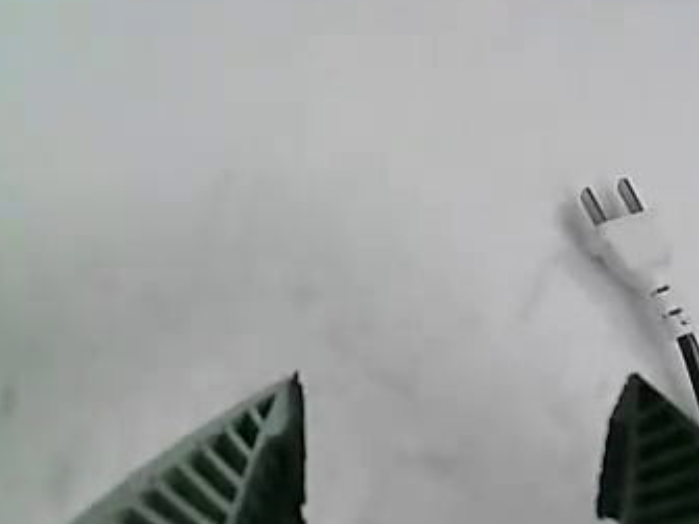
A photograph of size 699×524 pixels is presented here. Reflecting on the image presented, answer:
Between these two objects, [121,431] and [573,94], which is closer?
[121,431]

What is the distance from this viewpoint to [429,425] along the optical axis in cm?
23.5

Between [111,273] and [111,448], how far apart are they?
0.043m

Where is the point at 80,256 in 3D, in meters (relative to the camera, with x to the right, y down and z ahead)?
(-0.068, -0.001, 0.240)

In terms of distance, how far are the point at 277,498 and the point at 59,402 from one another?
130 mm

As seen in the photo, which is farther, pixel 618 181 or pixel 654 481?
pixel 618 181

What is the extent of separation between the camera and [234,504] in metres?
0.104

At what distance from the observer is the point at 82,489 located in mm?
223

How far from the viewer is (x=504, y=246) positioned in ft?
0.822

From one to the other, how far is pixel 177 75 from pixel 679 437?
18.4 cm

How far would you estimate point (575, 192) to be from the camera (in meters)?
0.256

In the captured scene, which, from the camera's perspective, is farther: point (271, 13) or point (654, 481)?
point (271, 13)

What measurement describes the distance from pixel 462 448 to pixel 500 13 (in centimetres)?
12.4

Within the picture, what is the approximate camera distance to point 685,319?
246mm

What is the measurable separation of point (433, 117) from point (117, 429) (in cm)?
11.7

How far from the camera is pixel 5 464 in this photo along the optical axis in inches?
8.79

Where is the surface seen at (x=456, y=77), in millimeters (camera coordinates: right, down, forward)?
(30, -52, 264)

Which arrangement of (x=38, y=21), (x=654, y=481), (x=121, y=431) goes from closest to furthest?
1. (x=654, y=481)
2. (x=121, y=431)
3. (x=38, y=21)

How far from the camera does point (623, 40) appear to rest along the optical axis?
272 mm

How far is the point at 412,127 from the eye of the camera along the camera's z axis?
25.9 cm

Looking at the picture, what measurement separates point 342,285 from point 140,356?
0.053m

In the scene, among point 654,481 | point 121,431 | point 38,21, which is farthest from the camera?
point 38,21

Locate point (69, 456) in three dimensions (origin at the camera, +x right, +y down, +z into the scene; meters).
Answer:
(-0.066, 0.046, 0.225)
